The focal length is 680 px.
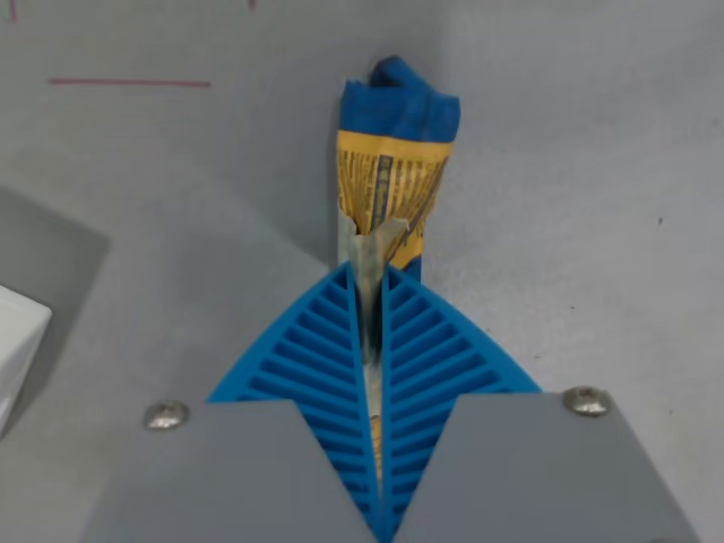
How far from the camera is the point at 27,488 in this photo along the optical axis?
25.4 centimetres

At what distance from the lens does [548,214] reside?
0.703ft

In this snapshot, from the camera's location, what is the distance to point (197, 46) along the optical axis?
0.192 meters

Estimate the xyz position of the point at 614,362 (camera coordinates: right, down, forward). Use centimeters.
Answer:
(8.6, 2.9, 23.7)

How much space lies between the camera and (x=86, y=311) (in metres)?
0.225

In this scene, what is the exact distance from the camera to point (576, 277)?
0.224 metres

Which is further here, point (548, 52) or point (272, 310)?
point (272, 310)

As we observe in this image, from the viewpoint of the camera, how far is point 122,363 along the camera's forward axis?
9.20 inches

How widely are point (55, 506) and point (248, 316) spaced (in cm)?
11.0

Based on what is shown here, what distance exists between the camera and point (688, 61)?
0.196 meters

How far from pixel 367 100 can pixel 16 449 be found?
0.603ft

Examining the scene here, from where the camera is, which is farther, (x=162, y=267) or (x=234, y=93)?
(x=162, y=267)

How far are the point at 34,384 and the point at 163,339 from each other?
4.8 centimetres

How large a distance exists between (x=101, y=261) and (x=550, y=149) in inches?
5.65

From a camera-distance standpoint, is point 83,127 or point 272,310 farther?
point 272,310

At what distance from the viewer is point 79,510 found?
0.852 ft

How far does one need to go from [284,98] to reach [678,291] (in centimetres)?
14.1

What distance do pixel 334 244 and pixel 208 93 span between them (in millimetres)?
59

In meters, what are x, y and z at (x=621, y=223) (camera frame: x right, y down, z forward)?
(0.080, -0.017, 0.216)

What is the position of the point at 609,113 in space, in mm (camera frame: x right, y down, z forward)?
(71, -48, 202)

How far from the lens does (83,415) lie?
9.53 inches
